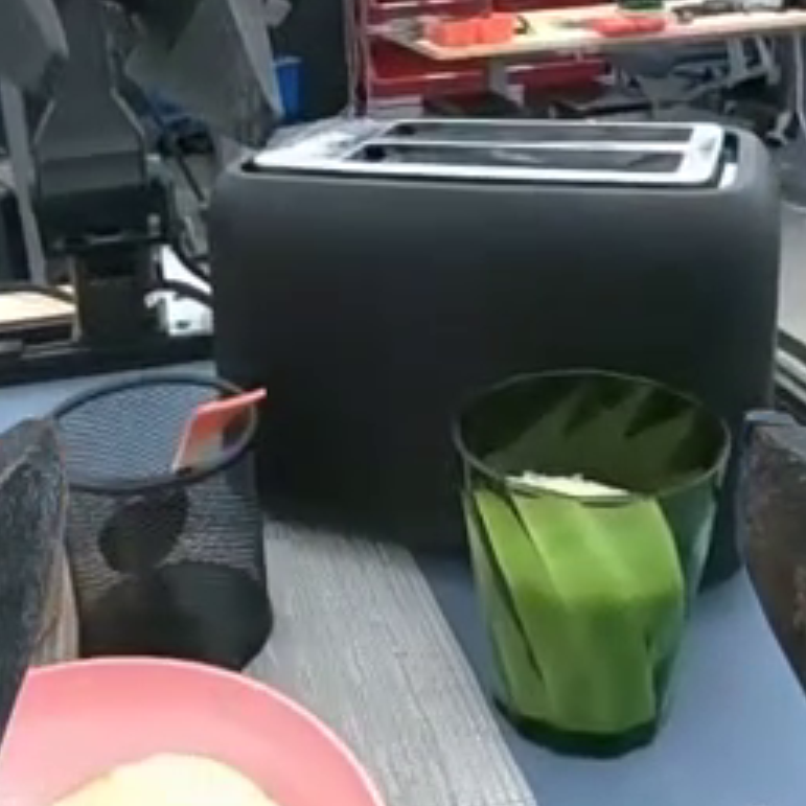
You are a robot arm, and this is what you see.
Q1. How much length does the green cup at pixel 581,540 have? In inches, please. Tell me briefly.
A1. 5.2 in end to end.

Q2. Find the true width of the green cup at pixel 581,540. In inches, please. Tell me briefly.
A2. Approximately 2.9 in.

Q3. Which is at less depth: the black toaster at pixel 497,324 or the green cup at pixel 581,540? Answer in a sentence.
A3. The green cup is nearer the lens.

